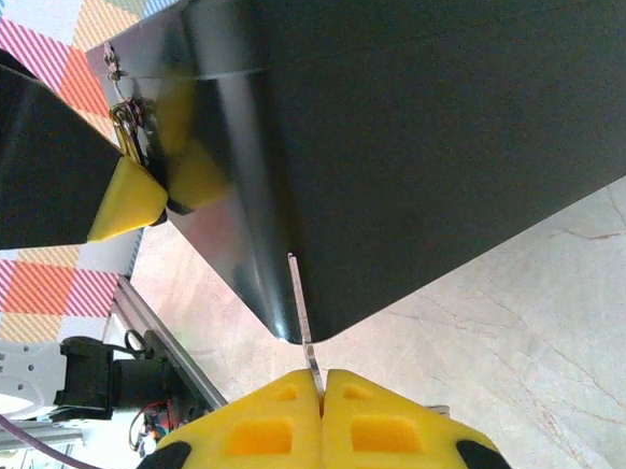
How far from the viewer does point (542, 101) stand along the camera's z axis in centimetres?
11.8

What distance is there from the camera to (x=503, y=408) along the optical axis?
8.67 inches

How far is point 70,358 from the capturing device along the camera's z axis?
0.439 meters

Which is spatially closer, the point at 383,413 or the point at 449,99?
the point at 383,413

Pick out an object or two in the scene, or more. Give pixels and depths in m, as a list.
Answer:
- key [299,299]: 0.096 m

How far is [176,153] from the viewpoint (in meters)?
0.128

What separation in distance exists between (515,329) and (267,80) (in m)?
0.203

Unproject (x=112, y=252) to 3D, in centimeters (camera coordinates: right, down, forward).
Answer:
(-36.1, 3.2, 75.9)

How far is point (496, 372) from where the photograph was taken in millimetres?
227

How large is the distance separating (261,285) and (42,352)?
0.412 metres

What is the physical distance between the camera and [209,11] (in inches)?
2.91

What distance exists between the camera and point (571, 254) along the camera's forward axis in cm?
20.9

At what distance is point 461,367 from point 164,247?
0.499 meters

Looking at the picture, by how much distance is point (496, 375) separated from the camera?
0.742 feet

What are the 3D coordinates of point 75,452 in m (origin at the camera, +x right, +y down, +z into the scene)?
(-0.423, 0.388, 0.746)

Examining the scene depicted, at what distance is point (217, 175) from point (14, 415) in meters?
0.441

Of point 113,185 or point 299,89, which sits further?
point 113,185

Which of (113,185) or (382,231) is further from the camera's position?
(113,185)
